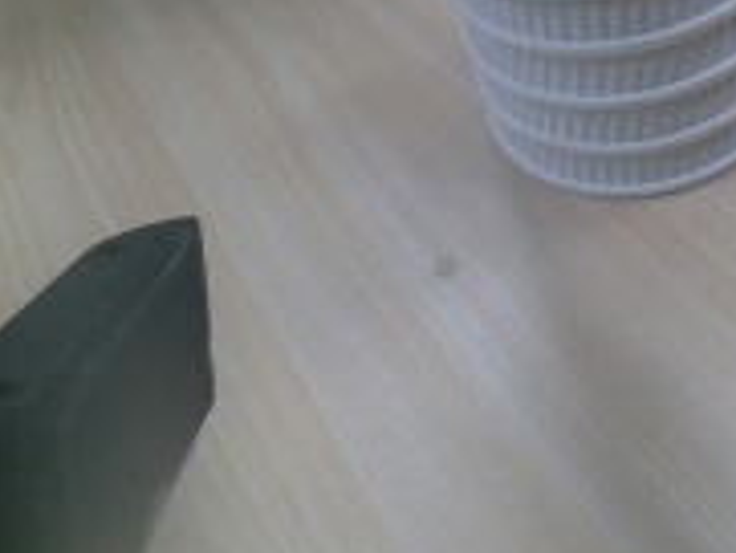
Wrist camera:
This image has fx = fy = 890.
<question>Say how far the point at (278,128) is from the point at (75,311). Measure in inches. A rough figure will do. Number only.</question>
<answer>7</answer>
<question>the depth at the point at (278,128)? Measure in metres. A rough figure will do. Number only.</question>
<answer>0.26</answer>
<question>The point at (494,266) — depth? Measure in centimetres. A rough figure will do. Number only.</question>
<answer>20</answer>
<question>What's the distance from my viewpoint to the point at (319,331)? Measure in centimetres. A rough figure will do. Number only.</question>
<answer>21</answer>
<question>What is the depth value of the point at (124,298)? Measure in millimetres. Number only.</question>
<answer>84</answer>
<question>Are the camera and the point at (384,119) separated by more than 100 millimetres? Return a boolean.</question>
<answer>True</answer>
